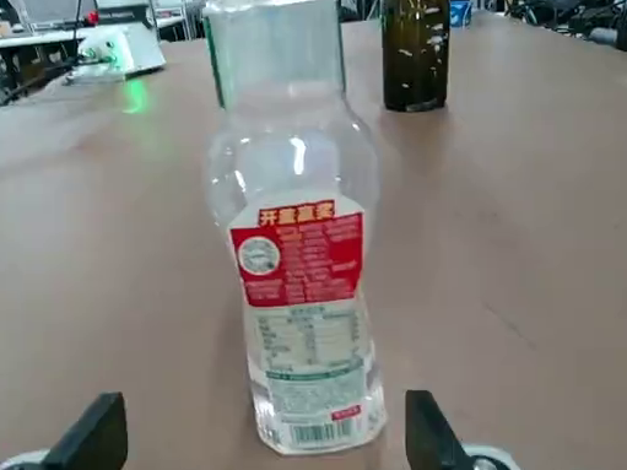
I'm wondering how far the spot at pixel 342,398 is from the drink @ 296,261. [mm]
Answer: 68 mm.
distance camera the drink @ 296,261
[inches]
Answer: 5.9 in.
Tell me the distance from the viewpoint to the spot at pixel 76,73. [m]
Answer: 1.056 m.
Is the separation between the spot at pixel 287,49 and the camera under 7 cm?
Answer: No.
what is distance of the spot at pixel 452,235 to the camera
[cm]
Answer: 35.2 cm.
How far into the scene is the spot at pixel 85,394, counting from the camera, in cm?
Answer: 24.1 cm.
